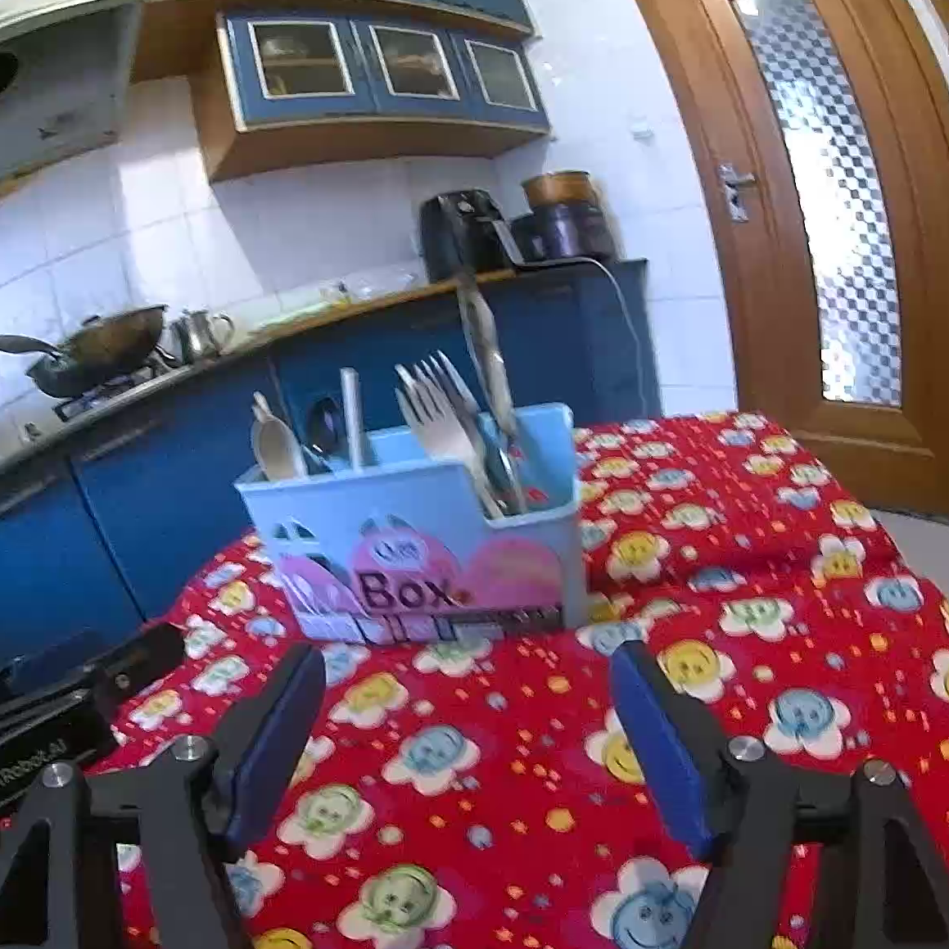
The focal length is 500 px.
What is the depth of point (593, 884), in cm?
13.0
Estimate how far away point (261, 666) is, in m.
0.292
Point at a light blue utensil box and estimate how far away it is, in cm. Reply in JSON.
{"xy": [383, 554], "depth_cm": 25.9}
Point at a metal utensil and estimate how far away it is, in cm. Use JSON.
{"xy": [424, 406], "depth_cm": 28.1}
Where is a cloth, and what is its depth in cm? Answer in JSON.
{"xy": [456, 853], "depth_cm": 15.5}
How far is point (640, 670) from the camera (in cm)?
10.0
